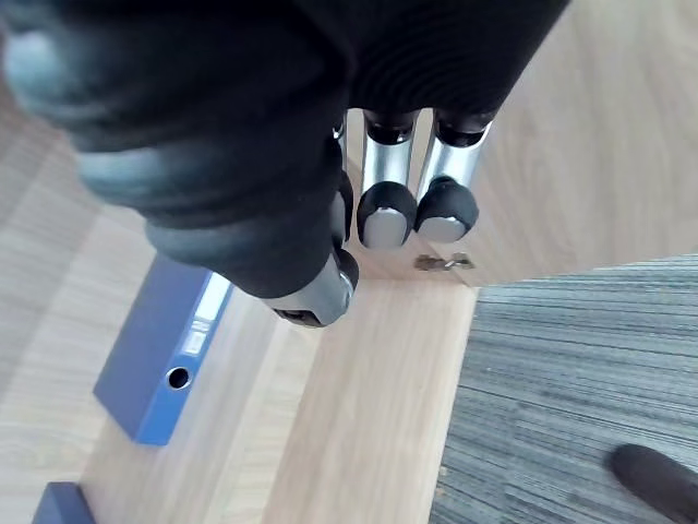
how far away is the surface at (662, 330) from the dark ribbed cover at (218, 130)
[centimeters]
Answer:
71.3 cm
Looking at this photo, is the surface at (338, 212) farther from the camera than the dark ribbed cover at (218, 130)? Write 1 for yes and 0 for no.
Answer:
1
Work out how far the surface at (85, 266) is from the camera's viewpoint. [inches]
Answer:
20.2 in
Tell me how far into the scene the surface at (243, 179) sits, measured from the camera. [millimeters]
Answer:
52 mm
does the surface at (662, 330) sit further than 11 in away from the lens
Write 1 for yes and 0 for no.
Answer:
1
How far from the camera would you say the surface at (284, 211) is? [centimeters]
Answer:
6.2 cm
